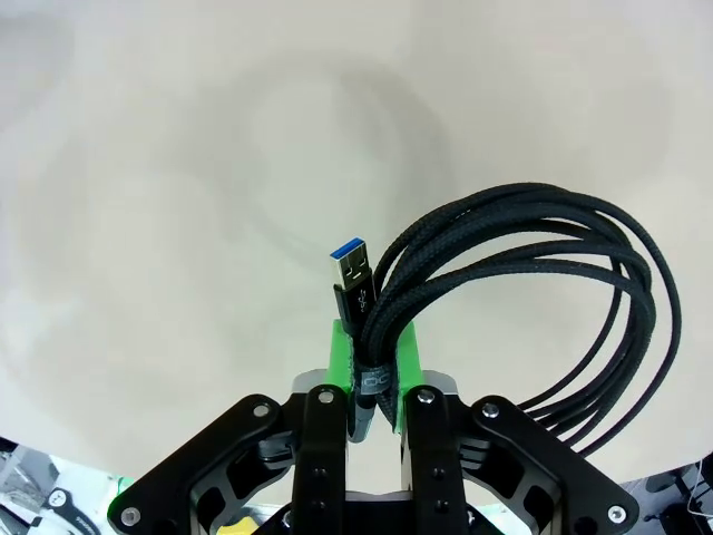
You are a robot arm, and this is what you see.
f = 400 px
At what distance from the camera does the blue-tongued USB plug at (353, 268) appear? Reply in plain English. The blue-tongued USB plug at (353, 268) is at a depth of 13.0 cm.
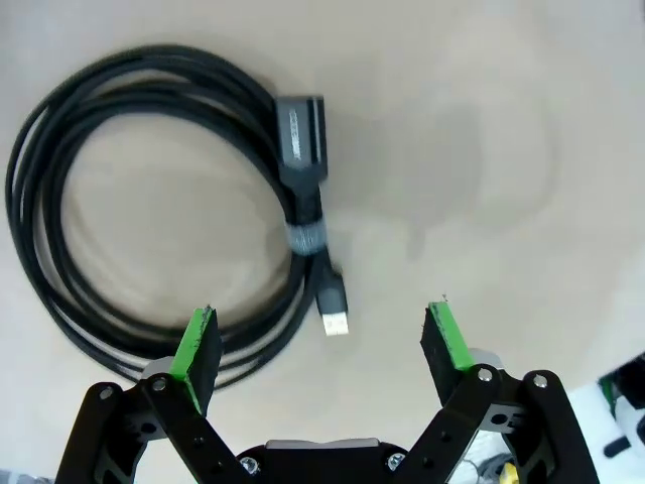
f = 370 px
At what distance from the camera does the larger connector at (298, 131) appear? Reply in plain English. The larger connector at (298, 131) is at a depth of 11.8 cm.
